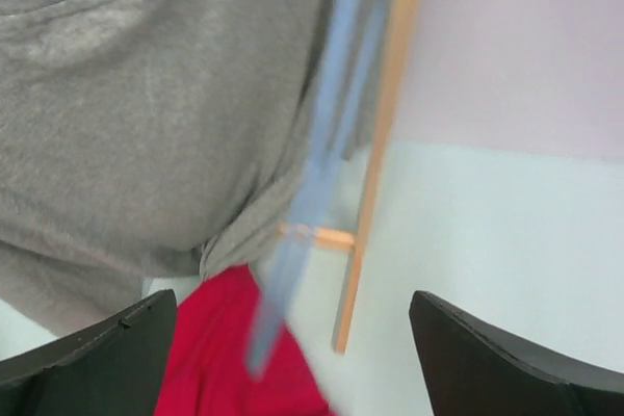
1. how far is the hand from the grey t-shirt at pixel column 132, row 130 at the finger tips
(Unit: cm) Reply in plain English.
About 23.1 centimetres from the grey t-shirt.
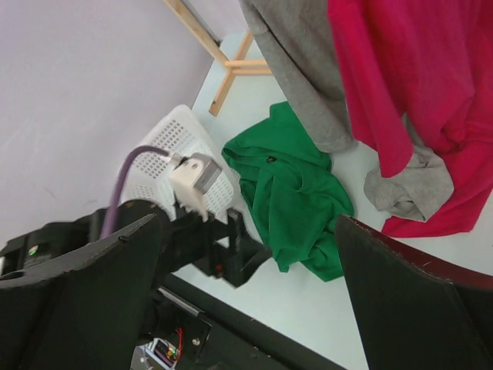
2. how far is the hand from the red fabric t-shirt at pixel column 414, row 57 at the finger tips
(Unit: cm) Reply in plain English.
About 25.1 centimetres from the red fabric t-shirt.
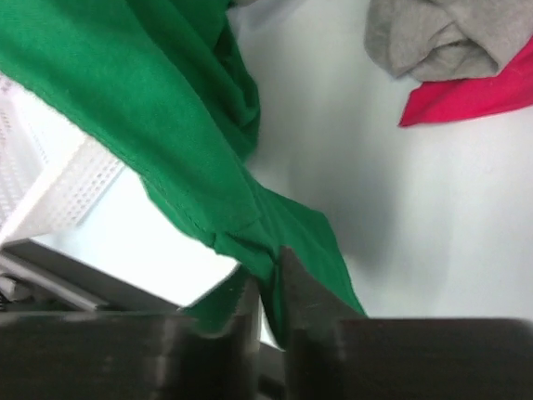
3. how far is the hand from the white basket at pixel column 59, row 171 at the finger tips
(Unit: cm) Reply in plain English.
About 27.7 centimetres from the white basket.
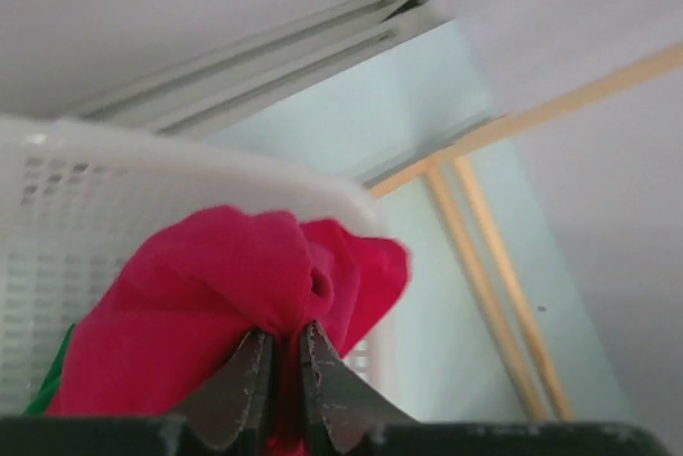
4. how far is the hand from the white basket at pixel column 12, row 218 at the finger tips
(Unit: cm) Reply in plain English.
About 22.8 centimetres from the white basket.
